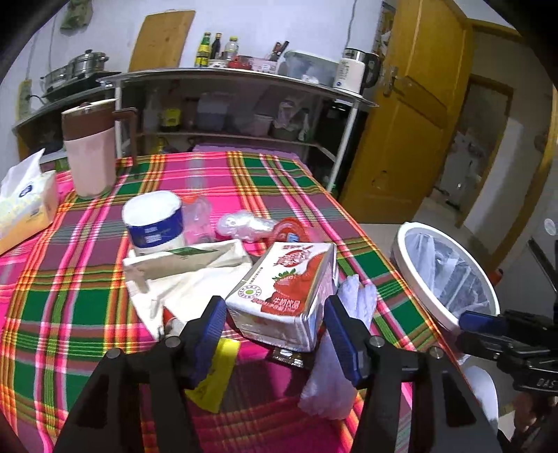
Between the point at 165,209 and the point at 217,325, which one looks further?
the point at 165,209

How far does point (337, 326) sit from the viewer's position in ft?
0.295

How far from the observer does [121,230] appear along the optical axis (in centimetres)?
18.9

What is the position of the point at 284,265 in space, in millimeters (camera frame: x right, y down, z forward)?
(5, 14, 138)

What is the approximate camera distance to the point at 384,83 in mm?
710

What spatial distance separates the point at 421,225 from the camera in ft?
1.109

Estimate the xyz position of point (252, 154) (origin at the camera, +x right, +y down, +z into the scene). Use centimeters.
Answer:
(-4.7, -17.5, 39.3)

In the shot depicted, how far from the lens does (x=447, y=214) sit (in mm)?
2100

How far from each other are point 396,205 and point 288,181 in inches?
49.87

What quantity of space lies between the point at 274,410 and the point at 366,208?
131.0 centimetres

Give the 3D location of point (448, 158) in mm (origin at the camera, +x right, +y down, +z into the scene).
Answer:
(2393, -1184, 2088)

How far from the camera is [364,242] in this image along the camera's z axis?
0.850 ft

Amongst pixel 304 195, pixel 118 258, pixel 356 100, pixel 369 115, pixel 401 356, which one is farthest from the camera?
pixel 369 115

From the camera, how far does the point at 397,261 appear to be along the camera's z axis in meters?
0.253

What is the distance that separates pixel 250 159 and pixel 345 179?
87.8cm

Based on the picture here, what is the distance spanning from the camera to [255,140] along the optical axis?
106.3 cm

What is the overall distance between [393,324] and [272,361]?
0.120 m

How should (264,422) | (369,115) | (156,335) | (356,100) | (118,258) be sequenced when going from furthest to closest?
(369,115) → (356,100) → (118,258) → (156,335) → (264,422)

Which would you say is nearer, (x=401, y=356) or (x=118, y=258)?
(x=401, y=356)

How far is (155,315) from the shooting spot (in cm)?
12.3

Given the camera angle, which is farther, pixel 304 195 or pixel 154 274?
pixel 304 195

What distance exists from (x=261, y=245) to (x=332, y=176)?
876mm

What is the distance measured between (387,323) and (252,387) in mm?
133
